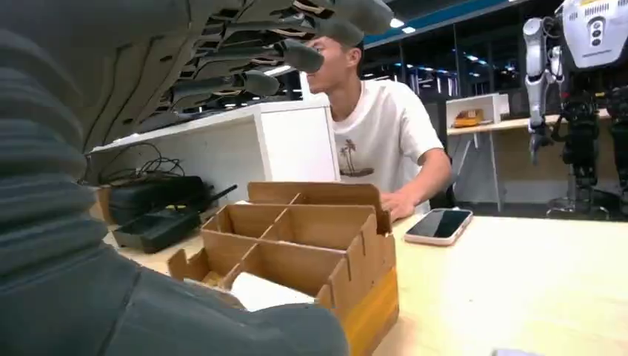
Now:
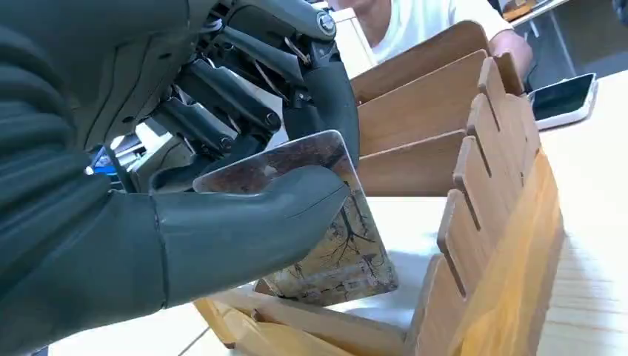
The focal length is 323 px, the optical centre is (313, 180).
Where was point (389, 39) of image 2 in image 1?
[351, 120]
